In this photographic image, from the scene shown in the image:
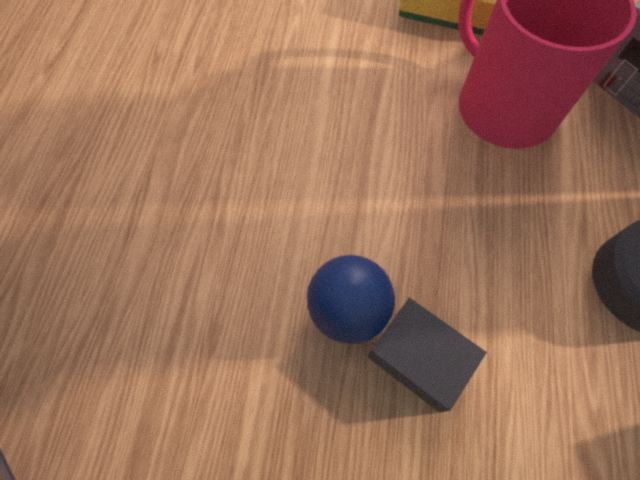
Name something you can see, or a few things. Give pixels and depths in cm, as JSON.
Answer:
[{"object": "ball", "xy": [350, 299], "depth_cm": 25.7}]

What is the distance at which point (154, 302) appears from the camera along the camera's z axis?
316mm

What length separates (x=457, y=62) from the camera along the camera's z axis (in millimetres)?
401

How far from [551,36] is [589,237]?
162mm

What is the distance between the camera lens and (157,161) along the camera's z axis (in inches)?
14.33

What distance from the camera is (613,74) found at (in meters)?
0.37

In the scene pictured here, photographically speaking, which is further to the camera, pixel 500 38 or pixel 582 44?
pixel 582 44

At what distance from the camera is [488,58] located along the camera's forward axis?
315 millimetres

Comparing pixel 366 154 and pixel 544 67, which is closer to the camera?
pixel 544 67

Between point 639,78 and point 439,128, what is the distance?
16.0 centimetres

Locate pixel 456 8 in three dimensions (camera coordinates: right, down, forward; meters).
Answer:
(0.122, -0.207, 0.397)

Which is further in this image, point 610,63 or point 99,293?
point 610,63

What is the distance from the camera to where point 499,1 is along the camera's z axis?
0.29 m

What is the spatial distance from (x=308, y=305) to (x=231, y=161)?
0.494 ft

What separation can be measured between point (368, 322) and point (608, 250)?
177 millimetres

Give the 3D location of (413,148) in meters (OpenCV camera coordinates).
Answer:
(0.077, -0.075, 0.365)

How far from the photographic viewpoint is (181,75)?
0.40 m

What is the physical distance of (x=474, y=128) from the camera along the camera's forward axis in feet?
1.20
